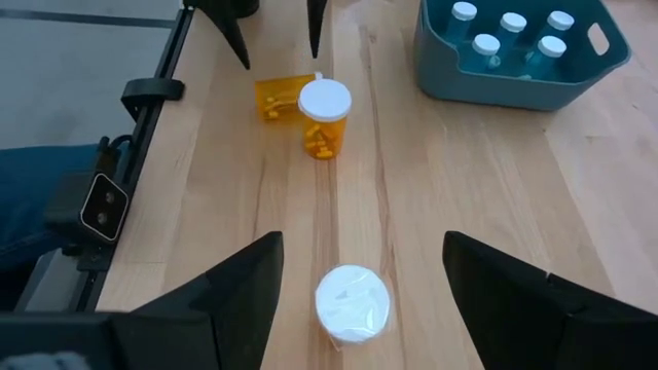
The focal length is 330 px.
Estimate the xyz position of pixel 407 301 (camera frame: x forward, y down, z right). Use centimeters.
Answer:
(26.6, 9.3, 6.2)

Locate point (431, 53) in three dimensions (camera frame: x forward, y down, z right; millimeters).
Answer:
(338, -136, 103)

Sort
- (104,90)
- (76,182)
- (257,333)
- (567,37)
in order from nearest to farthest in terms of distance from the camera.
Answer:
(257,333), (76,182), (567,37), (104,90)

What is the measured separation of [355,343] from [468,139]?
25.6cm

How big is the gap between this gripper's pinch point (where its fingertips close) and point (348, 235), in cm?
18.4

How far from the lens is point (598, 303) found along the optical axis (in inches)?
2.36

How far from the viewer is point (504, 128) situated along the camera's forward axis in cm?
36.7

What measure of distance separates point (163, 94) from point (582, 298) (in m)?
0.384

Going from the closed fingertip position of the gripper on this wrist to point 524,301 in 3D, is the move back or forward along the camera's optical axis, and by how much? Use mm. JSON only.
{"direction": "back", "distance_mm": 42}

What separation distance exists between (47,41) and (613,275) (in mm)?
2208

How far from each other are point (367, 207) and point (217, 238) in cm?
13.5

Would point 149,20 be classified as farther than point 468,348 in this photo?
Yes

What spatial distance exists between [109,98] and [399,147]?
1.532m

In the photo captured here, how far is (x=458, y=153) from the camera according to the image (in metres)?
0.345

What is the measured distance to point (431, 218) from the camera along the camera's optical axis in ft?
1.000

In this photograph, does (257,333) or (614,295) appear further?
(614,295)

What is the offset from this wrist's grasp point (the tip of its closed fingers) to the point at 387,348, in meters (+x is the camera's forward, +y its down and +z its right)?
(0.138, 0.103, 0.032)

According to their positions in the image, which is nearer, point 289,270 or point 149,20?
point 289,270

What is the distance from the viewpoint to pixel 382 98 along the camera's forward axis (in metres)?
0.379

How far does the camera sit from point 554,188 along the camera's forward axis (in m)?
0.331

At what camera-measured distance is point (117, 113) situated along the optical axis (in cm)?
138.4

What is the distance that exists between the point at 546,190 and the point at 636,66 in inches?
10.96

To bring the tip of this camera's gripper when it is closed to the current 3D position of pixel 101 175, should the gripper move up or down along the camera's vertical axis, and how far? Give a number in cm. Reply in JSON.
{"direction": "up", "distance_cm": 2.7}

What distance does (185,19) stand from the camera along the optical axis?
0.431m

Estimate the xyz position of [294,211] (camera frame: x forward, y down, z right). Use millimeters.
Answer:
(300, 22, -32)

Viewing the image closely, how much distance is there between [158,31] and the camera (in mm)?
1675

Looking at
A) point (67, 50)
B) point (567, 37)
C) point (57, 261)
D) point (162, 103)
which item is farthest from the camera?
point (67, 50)
